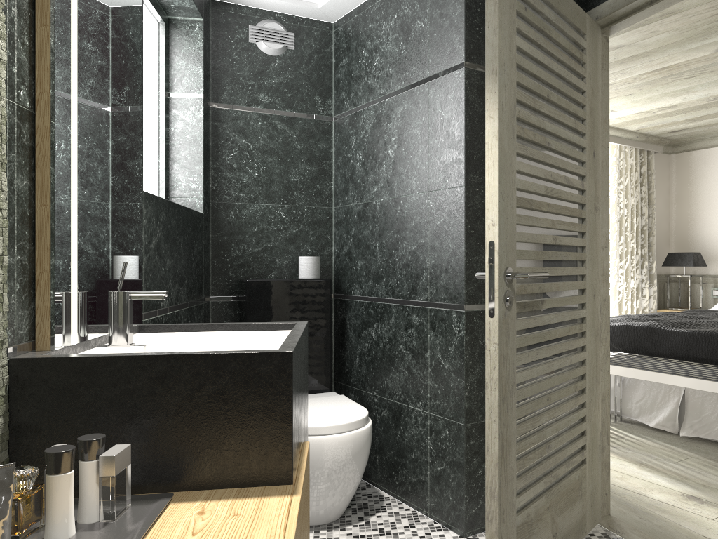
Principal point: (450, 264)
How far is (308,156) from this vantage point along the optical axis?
382 centimetres

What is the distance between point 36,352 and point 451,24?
2.21 metres

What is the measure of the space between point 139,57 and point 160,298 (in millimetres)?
925

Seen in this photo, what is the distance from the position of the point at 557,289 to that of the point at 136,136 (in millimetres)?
1690

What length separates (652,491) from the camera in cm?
342

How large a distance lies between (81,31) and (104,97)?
215 mm

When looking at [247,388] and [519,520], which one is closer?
[247,388]

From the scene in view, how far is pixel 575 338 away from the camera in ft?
9.18

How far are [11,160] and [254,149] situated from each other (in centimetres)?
233

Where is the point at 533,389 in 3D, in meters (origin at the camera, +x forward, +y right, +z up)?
(2.38, 0.32, -0.49)

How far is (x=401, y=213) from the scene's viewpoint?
3.26 metres

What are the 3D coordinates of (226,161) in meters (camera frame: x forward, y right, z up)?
(3.59, -1.31, 0.61)

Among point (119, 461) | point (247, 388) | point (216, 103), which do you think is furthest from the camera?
point (216, 103)

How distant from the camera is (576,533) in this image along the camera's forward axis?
9.03ft

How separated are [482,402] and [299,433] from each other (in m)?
1.31

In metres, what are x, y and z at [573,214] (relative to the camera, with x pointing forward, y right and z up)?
(2.72, 0.54, 0.22)

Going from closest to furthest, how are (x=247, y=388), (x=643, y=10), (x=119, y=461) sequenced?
1. (x=119, y=461)
2. (x=247, y=388)
3. (x=643, y=10)

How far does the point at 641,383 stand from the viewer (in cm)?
483

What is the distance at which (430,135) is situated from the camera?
3.05m

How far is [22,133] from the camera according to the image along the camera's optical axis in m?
1.43

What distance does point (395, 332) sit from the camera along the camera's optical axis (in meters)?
3.31
